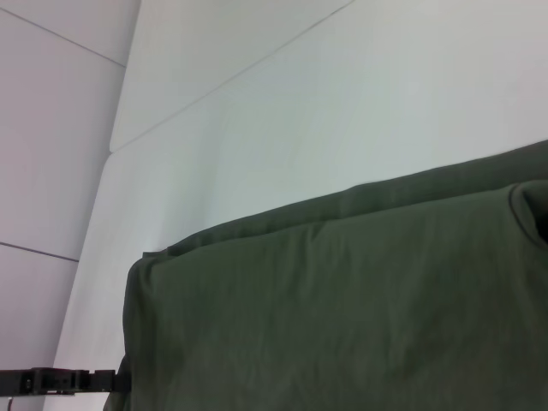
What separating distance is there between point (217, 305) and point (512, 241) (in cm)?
29.9

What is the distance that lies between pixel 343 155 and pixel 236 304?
0.168 meters

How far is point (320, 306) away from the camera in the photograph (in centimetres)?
38.7

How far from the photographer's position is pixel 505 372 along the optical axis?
26.6 cm

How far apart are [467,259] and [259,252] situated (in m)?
0.215

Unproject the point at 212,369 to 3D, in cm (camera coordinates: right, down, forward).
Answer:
(-6.1, 14.9, 47.8)

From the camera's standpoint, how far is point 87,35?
3.221 ft

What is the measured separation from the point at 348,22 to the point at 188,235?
0.292 m

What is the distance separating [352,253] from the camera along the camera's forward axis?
374mm

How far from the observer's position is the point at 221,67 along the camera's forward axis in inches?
26.36

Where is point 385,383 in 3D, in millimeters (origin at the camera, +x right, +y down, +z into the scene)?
(65, 108, 321)

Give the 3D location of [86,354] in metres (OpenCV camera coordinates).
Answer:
(-0.279, 0.212, 0.754)

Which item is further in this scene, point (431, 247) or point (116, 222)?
point (116, 222)

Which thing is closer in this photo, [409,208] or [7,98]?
[409,208]

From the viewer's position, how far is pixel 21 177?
883 millimetres

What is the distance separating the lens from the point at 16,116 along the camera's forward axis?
0.889 meters

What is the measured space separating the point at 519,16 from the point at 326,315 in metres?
0.236

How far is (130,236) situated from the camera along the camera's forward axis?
0.750 metres

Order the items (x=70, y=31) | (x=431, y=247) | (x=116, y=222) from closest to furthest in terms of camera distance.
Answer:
1. (x=431, y=247)
2. (x=116, y=222)
3. (x=70, y=31)

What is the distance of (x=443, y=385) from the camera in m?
0.291

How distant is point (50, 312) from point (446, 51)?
0.777 metres

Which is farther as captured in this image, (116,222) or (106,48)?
(106,48)

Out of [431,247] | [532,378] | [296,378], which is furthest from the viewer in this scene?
[296,378]
